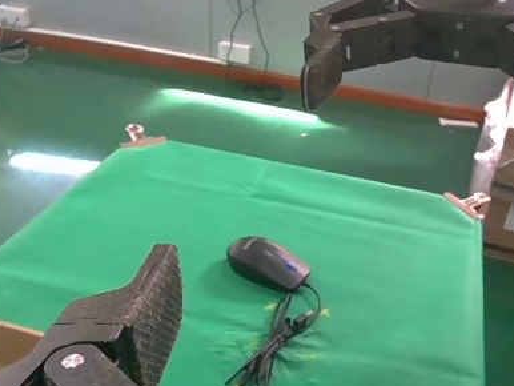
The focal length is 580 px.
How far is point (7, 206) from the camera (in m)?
2.093
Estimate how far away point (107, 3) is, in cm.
315.3
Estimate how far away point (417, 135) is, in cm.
289.9
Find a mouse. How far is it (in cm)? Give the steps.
Position in the image: (268, 261)
Edge pixels: (231, 245), (305, 282)
Size in pixels = √((305 − 231)² + (282 − 245)²) = 83 px
Actual size ≈ 10.3 cm
Distance = focal length × actual size / size in pixels = 580 × 10.3 / 83 = 72.0 cm
